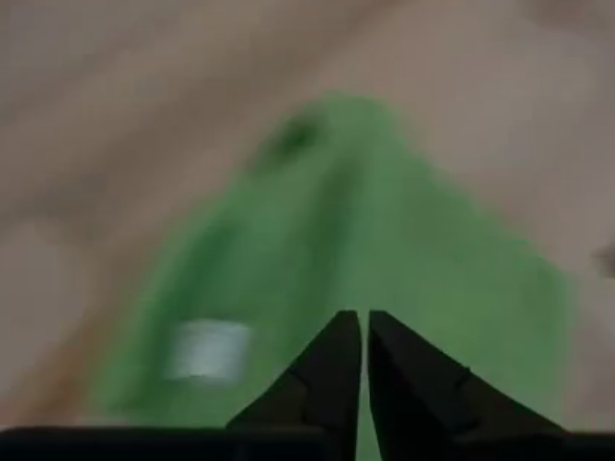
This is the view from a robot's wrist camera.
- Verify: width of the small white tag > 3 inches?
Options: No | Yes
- No
